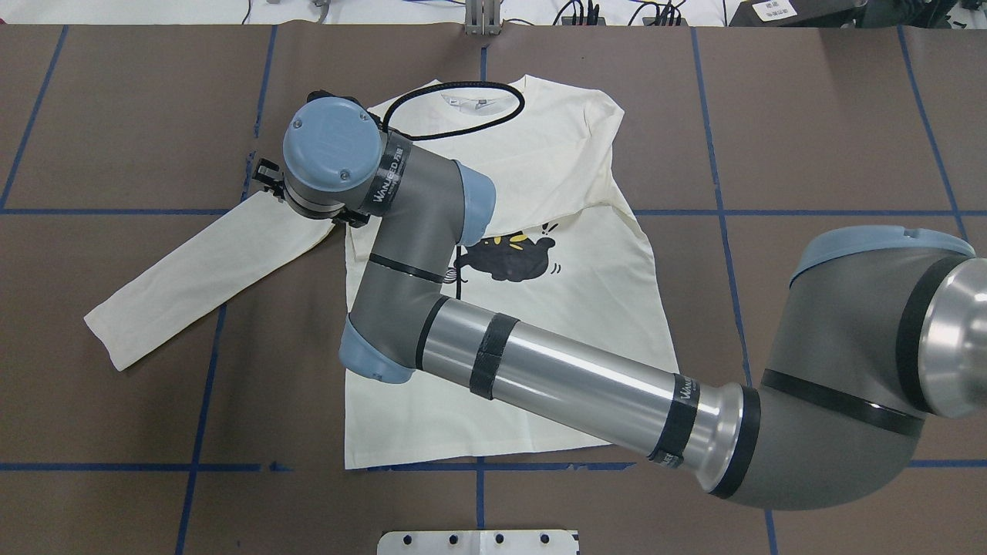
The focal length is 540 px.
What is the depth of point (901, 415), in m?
0.390
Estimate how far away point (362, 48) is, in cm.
102.3
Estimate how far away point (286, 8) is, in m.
1.195
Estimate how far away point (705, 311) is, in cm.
84.5
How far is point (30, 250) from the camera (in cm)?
86.2
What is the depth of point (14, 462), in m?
0.749
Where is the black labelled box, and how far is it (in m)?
(752, 13), 1.113 m
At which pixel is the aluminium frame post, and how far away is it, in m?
(481, 17), 0.991 m
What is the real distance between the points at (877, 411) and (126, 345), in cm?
92.2
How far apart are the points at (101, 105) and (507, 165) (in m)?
0.742
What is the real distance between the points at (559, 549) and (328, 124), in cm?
59.5
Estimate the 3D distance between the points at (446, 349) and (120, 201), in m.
0.742
